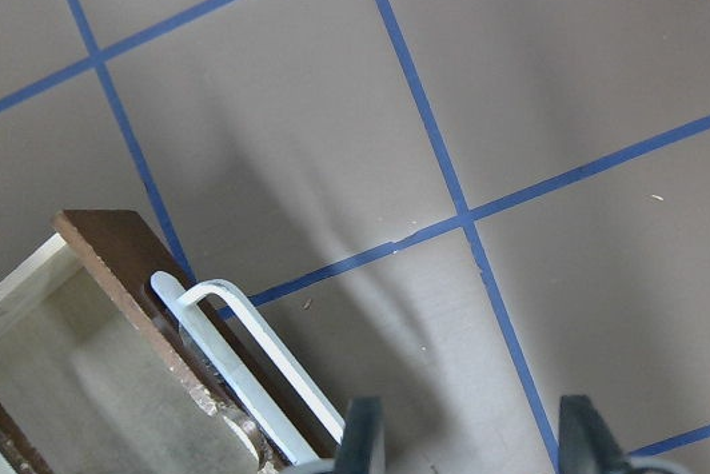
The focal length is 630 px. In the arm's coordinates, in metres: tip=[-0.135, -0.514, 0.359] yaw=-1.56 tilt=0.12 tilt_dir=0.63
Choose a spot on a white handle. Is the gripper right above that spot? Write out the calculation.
White handle: at (182, 302)
Where the gripper would land: (483, 276)
Error right in the picture ≈ -0.174 m
Error up in the picture ≈ 0.003 m
Picture right, in the arm's axes = (cos(yaw), sin(yaw)) = (cos(-1.56), sin(-1.56)) = (0.011, -1.000)
Picture up, in the arm's axes = (-sin(yaw), cos(yaw)) = (1.000, 0.011)
Move = error right × picture right + error up × picture up = -0.174 × (0.011, -1.000) + 0.003 × (1.000, 0.011) = (0.001, 0.174) m
New position = tip + move = (-0.135, -0.514) + (0.001, 0.174) = (-0.134, -0.340) m
Length of the move = √(0.001² + 0.174²) = 0.174 m
Lined up (within 0.02 m)? 0.174 ≥ 0.02, so no
